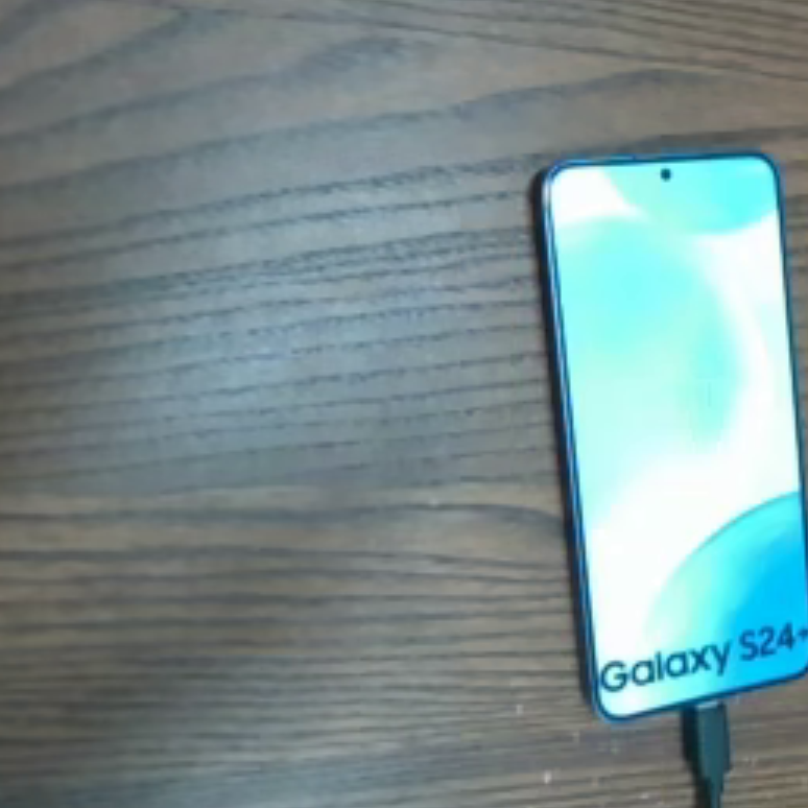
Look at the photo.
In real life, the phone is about 0.156 meters long.
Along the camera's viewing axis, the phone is 0.283 meters out.
